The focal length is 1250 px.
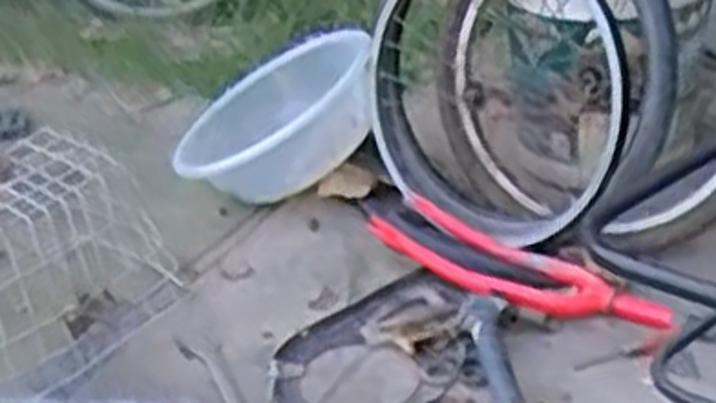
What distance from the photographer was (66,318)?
4.735 ft

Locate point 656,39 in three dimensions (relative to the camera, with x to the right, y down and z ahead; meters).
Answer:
(0.350, -0.190, 1.497)

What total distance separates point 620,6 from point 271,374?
602 mm

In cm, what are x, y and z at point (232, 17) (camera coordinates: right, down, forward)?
(-22.8, -33.3, 229.6)

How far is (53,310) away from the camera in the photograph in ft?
4.885

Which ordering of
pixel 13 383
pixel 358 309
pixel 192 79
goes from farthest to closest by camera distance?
pixel 192 79, pixel 358 309, pixel 13 383

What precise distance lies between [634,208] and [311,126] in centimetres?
43.3

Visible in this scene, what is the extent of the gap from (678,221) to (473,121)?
292mm

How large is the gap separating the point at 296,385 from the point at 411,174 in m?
0.408

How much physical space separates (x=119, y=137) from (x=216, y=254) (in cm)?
33.3

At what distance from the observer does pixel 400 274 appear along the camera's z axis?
1596 mm

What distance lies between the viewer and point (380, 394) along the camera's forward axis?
1435 mm

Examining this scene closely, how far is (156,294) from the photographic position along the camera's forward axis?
1.568 m

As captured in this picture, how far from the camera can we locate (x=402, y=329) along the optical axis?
1.513 meters

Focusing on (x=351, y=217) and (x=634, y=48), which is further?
(x=351, y=217)

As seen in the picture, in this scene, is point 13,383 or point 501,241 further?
point 501,241

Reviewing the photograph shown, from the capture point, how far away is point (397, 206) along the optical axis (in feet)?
5.525

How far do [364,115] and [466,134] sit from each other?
140 millimetres

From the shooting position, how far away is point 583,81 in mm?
1580

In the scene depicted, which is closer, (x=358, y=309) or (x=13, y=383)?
(x=13, y=383)

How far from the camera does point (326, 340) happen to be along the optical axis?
1516 mm

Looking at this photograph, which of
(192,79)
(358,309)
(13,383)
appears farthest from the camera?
(192,79)

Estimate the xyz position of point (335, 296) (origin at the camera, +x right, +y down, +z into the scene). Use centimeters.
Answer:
(-2.9, 12.1, 159.4)
